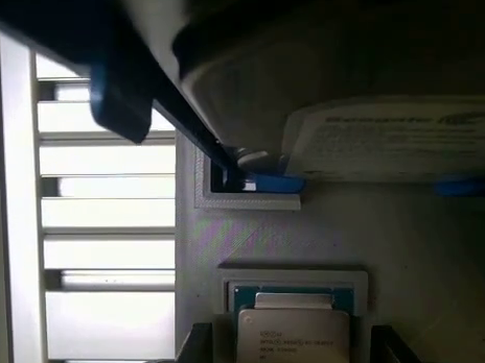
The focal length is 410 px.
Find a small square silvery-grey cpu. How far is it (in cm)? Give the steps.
Location: (292, 349)
Opposite edges: (236, 357), (348, 357)
Apparent size = 348 - 236 = 112 px
Real size ~ 4.1 cm
Distance = focal length * real size / apparent size = 410 * 4.1 / 112 = 15.0 cm
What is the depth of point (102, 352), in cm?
17.8
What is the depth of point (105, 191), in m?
0.17
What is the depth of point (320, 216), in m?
0.16
